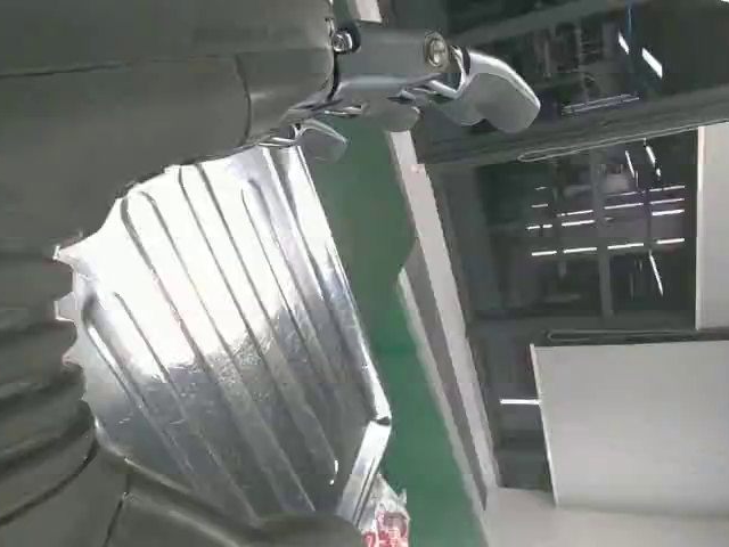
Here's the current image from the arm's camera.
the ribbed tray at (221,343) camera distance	10 in
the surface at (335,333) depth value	13 in
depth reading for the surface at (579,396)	86 in
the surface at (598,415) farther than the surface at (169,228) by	77 in
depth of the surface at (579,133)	68 in
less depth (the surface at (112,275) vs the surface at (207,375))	the surface at (112,275)
